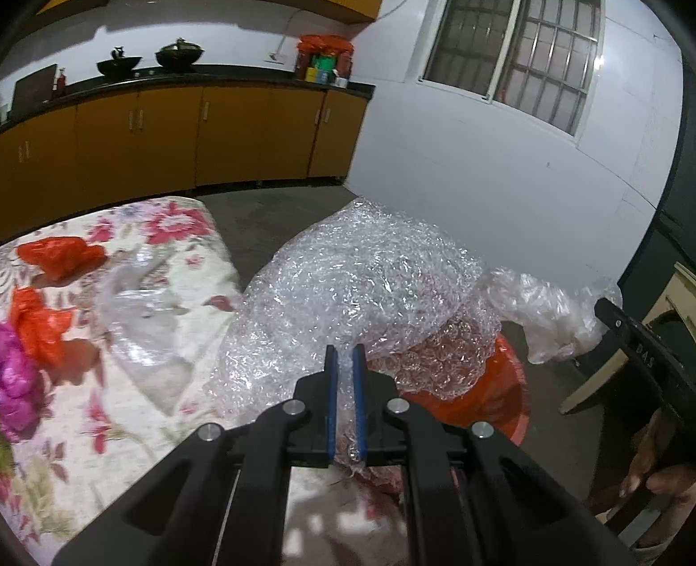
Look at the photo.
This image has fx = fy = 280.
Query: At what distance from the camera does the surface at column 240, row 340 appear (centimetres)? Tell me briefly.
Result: The surface at column 240, row 340 sits 13.3 cm from the camera.
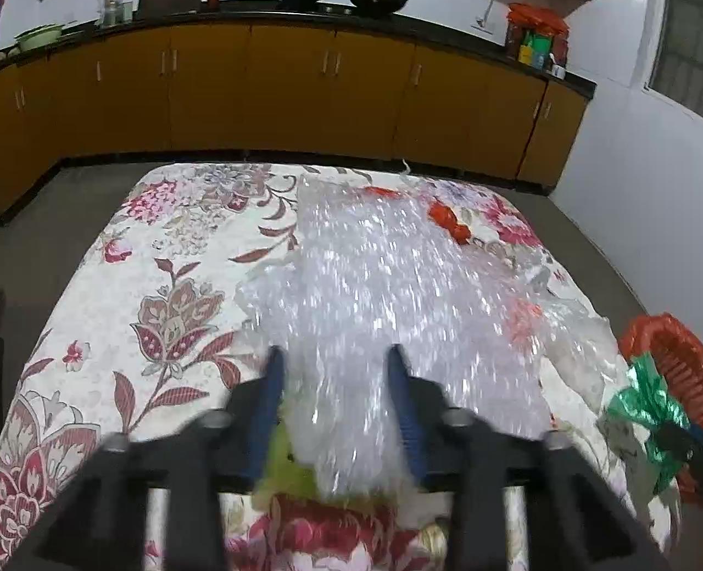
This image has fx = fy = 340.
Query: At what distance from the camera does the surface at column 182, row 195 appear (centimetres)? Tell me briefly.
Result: The surface at column 182, row 195 sits 35.7 cm from the camera.
